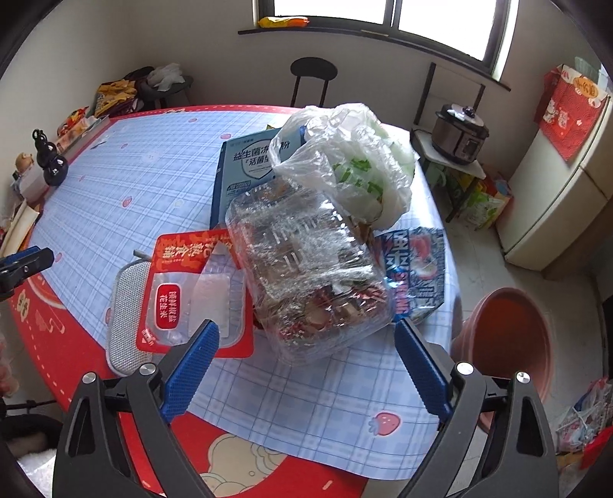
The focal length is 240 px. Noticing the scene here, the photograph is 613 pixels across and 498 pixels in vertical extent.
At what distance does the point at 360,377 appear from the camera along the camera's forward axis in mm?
209

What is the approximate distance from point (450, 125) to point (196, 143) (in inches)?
41.64

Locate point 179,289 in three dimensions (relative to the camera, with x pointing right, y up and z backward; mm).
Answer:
(-130, -36, -220)

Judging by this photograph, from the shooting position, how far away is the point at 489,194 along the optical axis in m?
1.092

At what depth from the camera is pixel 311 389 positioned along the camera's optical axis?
0.689ft

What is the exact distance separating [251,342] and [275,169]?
6.48 inches

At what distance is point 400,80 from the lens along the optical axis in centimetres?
95.7

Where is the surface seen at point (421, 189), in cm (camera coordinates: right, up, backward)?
(19.2, 10.8, -34.7)

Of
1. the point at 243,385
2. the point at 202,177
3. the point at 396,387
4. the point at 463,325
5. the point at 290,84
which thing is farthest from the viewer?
the point at 290,84

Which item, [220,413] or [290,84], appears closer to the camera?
[220,413]

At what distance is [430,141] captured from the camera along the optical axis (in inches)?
40.79

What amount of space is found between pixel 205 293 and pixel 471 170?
4.234 ft

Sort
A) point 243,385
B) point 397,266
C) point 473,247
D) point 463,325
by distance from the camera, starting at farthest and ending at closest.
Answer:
point 473,247
point 463,325
point 397,266
point 243,385

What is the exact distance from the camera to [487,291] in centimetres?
105.1

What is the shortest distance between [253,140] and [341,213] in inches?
6.90

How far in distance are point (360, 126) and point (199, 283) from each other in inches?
10.05

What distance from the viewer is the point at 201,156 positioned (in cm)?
41.4

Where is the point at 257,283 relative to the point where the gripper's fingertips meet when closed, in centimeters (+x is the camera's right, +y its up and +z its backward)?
(-4.1, 1.2, -6.7)

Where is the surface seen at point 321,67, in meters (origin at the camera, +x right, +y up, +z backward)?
(0.077, 0.881, -0.846)

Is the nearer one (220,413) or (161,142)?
(220,413)

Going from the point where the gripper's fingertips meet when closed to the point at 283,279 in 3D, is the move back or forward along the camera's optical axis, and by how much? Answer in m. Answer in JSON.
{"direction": "forward", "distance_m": 0.061}

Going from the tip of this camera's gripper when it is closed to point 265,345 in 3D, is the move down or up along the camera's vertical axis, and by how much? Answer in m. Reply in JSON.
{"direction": "down", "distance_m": 0.059}

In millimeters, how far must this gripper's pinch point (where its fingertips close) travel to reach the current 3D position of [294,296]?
54

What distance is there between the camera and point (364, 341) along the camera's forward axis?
0.763ft

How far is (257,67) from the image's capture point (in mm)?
1008

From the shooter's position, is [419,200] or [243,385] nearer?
[243,385]

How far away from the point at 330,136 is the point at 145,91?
1340mm
